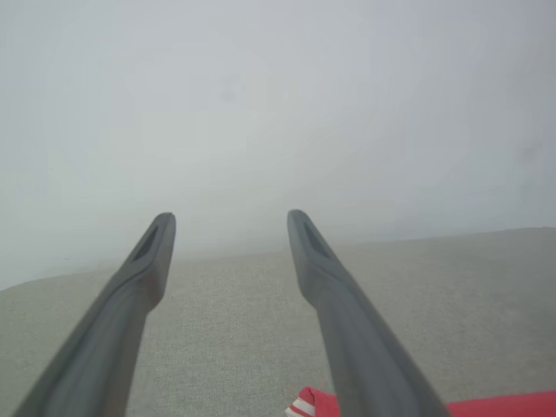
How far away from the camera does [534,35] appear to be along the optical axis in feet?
2.00

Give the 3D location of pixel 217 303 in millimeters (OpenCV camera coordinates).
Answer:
(-77, 121, 363)

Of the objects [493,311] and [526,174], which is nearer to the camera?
[493,311]

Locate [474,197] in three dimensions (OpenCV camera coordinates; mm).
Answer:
(480, -29, 741)

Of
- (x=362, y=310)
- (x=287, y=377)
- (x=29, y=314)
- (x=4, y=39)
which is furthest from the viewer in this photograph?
(x=4, y=39)

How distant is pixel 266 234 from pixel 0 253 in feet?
1.93

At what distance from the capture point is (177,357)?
0.29 m

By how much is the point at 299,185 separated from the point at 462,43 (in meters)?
0.43

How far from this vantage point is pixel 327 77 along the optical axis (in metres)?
0.55

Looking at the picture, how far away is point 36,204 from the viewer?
51.9cm

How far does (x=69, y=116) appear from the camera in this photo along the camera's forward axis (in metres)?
0.47

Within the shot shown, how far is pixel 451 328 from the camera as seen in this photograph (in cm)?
33.4

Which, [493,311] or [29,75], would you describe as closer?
[493,311]

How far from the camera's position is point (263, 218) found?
63.5 cm

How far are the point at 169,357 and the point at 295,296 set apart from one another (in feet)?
0.55

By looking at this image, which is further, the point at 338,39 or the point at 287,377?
the point at 338,39

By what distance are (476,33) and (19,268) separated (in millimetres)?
1089

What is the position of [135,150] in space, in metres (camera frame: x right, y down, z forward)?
(-0.275, -0.114, 0.520)

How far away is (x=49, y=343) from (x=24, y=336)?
0.146 feet

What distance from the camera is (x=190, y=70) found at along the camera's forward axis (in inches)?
19.28

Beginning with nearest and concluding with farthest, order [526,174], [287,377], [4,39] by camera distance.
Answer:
1. [287,377]
2. [4,39]
3. [526,174]

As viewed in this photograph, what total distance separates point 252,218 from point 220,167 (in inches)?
5.30

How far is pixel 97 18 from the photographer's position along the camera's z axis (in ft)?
1.39
